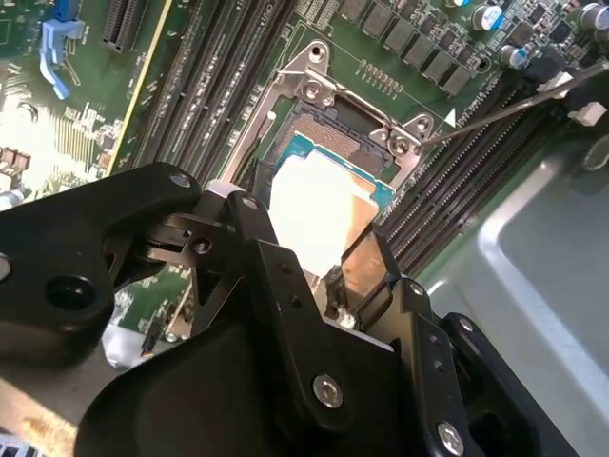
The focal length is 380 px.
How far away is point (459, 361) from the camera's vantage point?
4.16 inches

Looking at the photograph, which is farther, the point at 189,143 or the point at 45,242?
the point at 189,143

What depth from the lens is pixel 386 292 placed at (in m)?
0.126

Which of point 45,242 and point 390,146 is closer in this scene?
point 45,242

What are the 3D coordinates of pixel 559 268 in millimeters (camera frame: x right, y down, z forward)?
(107, 17, 156)

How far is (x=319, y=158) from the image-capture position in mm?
137

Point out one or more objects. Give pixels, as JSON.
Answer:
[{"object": "thin silvery wire lever", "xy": [517, 107]}]

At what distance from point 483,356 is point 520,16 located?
0.130 meters

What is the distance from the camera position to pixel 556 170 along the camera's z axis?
17.6cm

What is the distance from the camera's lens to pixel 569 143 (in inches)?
6.75

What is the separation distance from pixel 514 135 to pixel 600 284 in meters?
0.072

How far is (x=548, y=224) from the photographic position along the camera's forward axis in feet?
0.555

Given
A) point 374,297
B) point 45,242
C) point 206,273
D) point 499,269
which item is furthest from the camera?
point 499,269

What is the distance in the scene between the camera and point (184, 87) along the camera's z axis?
0.497ft

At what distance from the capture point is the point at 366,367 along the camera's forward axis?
83 mm

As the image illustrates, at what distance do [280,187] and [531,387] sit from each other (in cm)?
12.2

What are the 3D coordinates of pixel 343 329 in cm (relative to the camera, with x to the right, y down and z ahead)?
(0.9, 2.4, 9.0)

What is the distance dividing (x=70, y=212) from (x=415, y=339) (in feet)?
0.267
